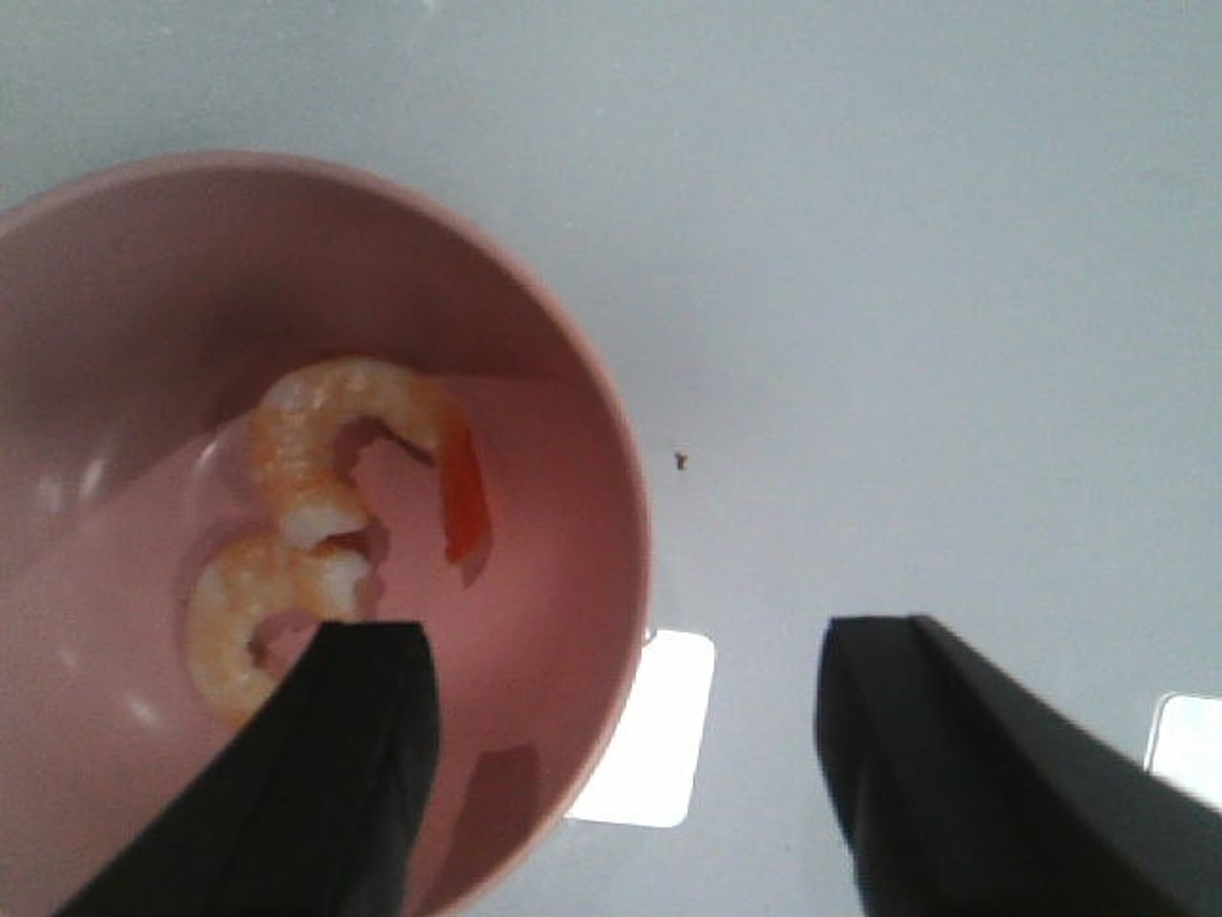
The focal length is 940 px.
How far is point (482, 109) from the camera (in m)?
0.215
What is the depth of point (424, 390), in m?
0.200
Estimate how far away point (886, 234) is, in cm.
23.0
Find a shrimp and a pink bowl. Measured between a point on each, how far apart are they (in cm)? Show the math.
Shrimp: pixel (256, 581), depth: about 19.7 cm
Pink bowl: pixel (172, 281), depth: about 17.3 cm
Gap in the image plane: about 5.9 cm
Depth gap = 19.7 - 17.3 = 2.4 cm
Straight-line distance = sqrt(gap in the image plane^2 + depth gap^2) = sqrt(5.9^2 + 2.4^2) = 6.4 cm
